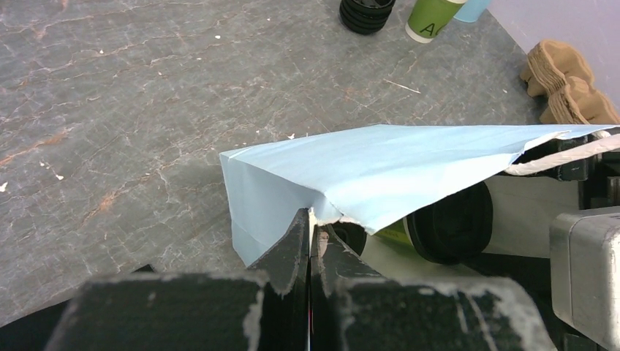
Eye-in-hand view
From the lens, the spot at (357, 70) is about 52.8 centimetres away.
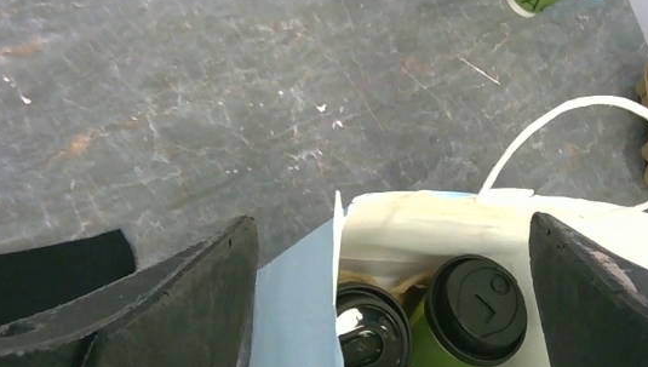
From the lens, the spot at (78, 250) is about 45.1 centimetres away.
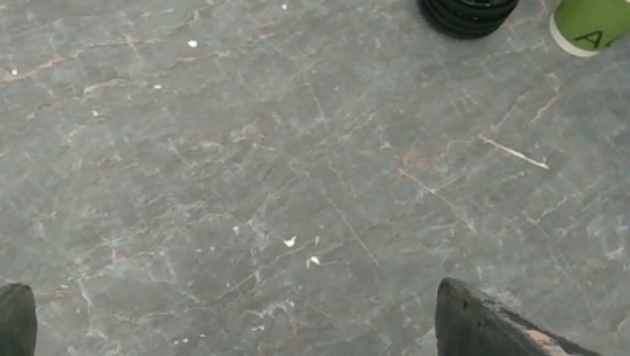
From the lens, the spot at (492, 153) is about 65.4 centimetres away.
